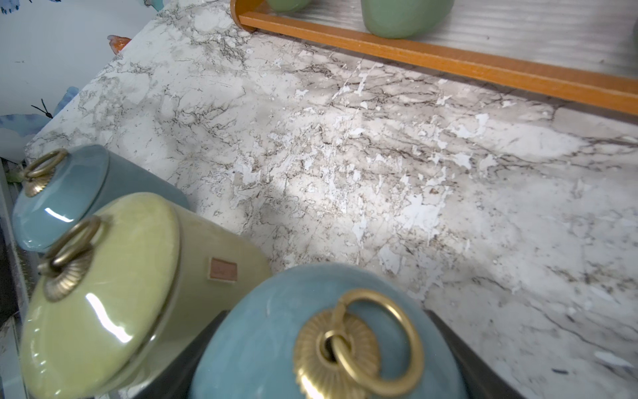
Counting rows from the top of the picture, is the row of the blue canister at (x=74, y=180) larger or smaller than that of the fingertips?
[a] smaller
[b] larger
a
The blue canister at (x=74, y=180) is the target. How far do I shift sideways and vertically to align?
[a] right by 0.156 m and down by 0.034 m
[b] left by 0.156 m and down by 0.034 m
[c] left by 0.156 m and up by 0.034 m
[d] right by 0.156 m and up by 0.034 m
c
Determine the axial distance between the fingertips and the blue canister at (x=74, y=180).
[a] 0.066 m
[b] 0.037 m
a
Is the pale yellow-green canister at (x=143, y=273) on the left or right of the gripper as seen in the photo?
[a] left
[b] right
a
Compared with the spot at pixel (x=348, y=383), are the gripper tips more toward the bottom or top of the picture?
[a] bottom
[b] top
b
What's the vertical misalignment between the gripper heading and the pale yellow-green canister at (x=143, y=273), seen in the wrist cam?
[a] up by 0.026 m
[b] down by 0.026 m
a
